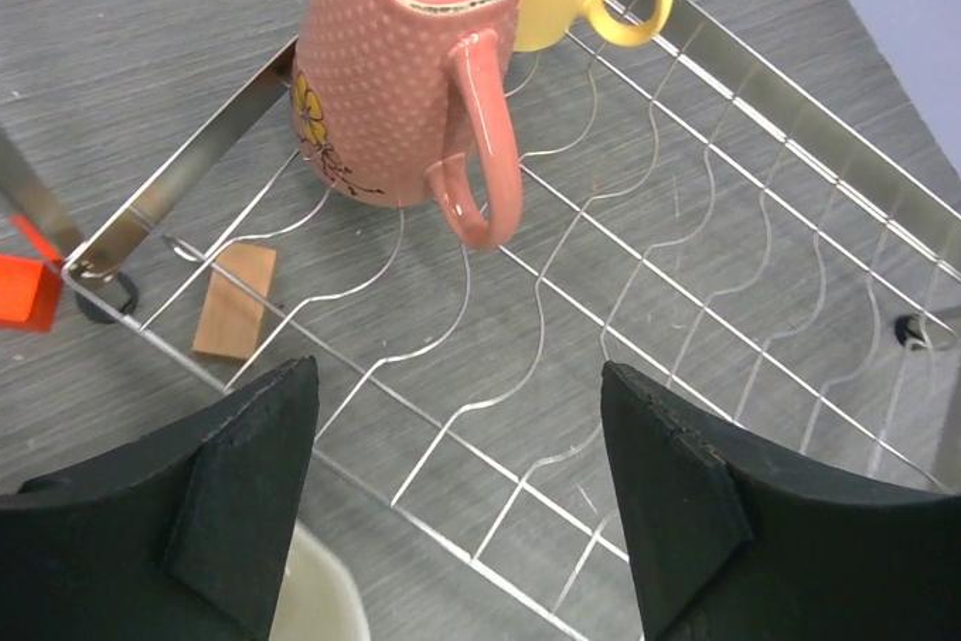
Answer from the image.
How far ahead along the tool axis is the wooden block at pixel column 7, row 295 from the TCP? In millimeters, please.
Approx. 73mm
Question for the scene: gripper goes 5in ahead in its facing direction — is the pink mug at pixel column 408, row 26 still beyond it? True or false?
False
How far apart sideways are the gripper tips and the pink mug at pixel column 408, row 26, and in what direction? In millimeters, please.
Left by 15mm
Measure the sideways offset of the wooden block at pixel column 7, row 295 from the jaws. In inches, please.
Left by 7in
